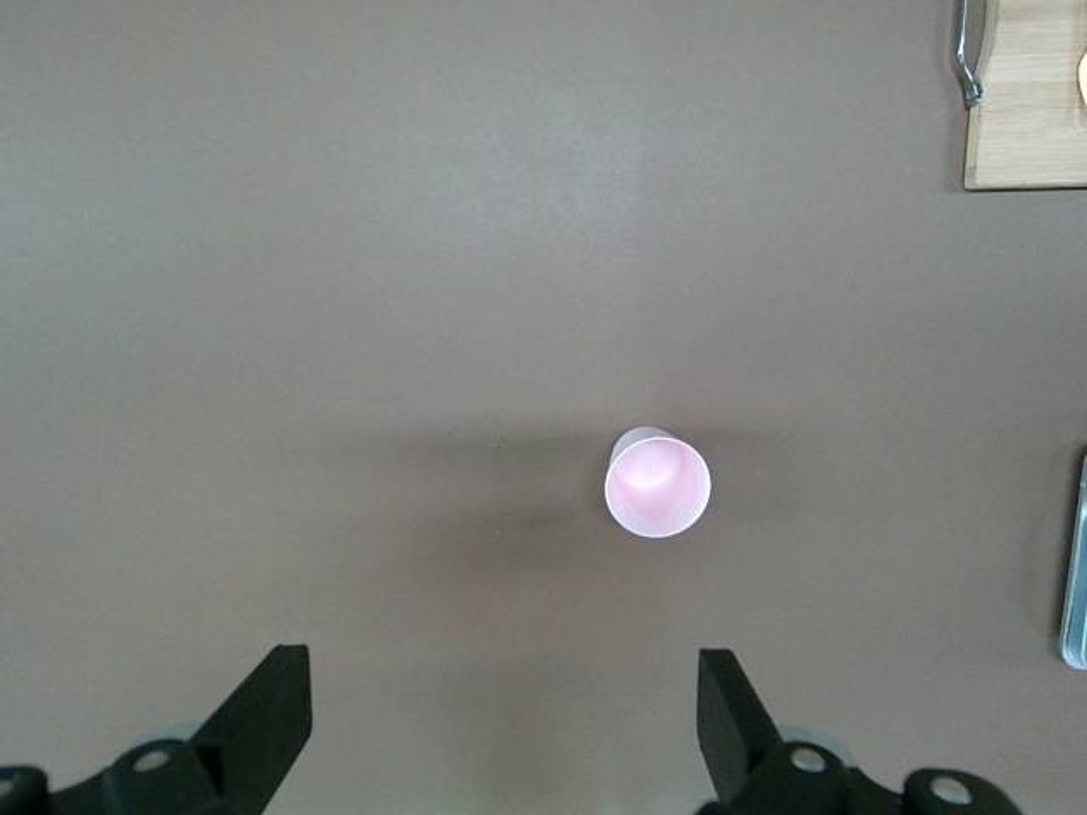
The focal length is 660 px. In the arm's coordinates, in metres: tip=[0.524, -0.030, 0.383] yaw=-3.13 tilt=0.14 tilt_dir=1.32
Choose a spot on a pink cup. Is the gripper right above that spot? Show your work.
Pink cup: pixel (658, 476)
Spot straight below the gripper: (553, 385)
Offset right in the image ≈ 0.086 m
Offset up in the image ≈ -0.076 m
Image right, in the arm's axes = (cos(yaw), sin(yaw)) = (cos(-3.13), sin(-3.13)) = (-1.000, -0.012)
Image up, in the arm's axes = (-sin(yaw), cos(yaw)) = (0.012, -1.000)
Move = offset right × image right + offset up × image up = 0.086 × (-1.000, -0.012) + (-0.076) × (0.012, -1.000) = (-0.087, 0.075) m
New position = tip + move = (0.524, -0.030) + (-0.087, 0.075) = (0.437, 0.045) m
Distance to move = √((-0.087)² + 0.075²) = 0.115 m
Lined up (within 0.02 m)? 0.115 ≥ 0.02, so no
